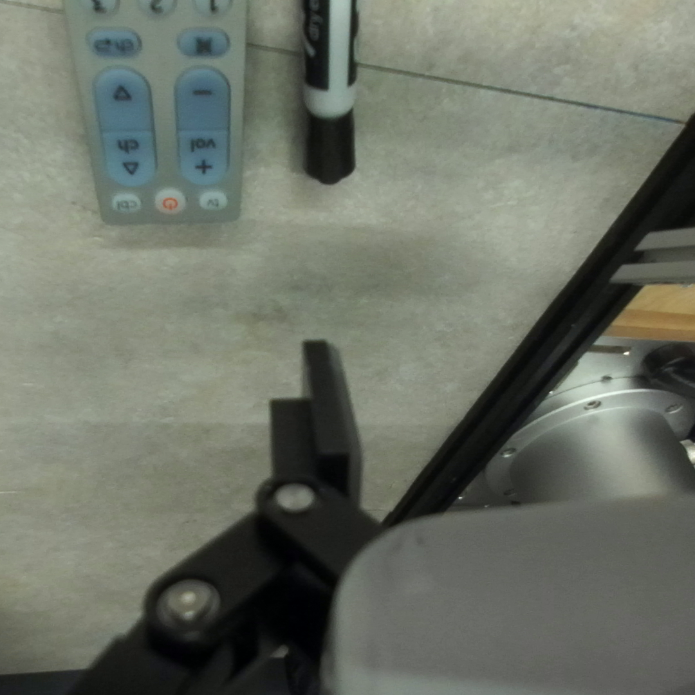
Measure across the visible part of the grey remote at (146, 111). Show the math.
Actual span ≈ 4.6 cm
Opposite edges: (83, 111), (242, 111)
Span in pixels = 242 − 83 = 159 px
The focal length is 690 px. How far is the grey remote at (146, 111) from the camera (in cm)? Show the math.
Distance from the camera = focal length × actual span / span in pixels = 690 × 4.6 / 159 = 20.0 cm
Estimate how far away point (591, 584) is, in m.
0.072
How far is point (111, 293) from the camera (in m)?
0.285
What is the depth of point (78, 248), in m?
0.265
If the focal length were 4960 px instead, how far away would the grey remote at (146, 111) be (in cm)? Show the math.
Distance from the camera = focal length × actual span / span in pixels = 4960 × 4.6 / 159 = 143.5 cm
